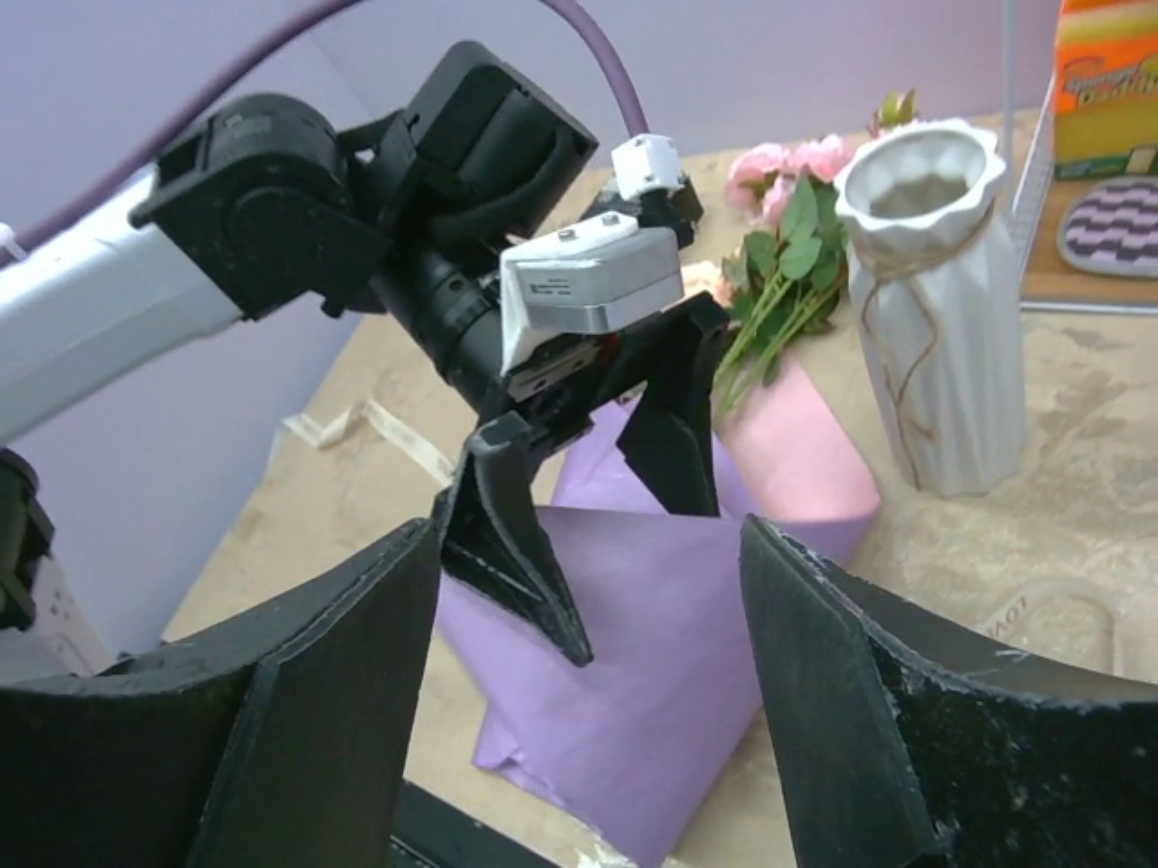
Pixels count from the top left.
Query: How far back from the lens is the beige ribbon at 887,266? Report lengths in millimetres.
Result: 329 mm
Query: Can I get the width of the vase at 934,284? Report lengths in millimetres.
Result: 77 mm
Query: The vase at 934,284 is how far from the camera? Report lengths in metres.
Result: 0.324 m
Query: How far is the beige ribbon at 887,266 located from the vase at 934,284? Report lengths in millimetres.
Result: 22 mm
